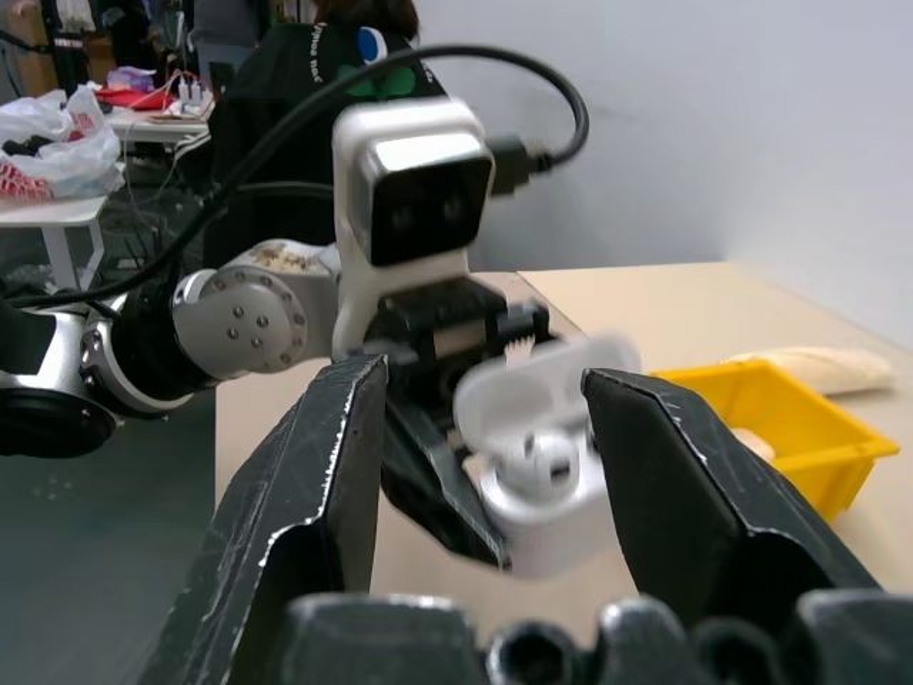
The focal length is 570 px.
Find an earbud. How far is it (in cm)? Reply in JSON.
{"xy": [539, 467], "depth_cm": 12.4}
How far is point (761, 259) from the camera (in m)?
0.804
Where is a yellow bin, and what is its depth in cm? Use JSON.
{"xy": [756, 388], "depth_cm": 44.0}
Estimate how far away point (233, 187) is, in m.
0.251
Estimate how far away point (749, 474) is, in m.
0.063
